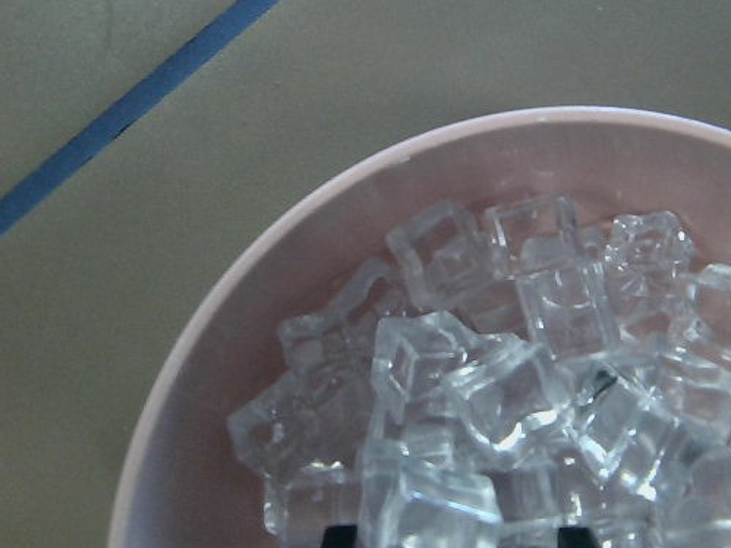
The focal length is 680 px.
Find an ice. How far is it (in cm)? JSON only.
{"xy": [566, 308], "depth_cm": 18.7}
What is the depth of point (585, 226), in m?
0.196
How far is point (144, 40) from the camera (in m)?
0.249
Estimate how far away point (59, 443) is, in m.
0.234
